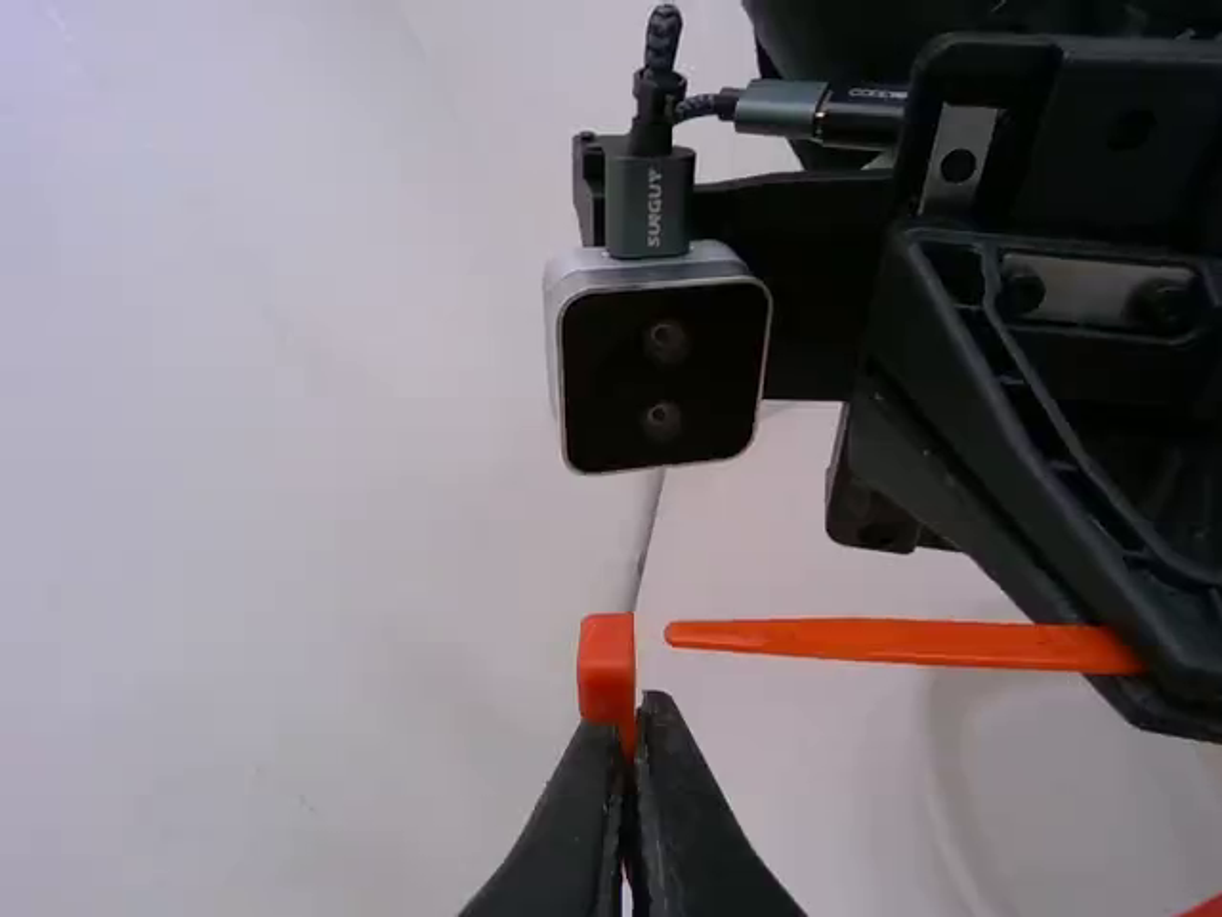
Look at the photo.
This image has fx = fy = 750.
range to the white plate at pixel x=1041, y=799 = 15.5 inches
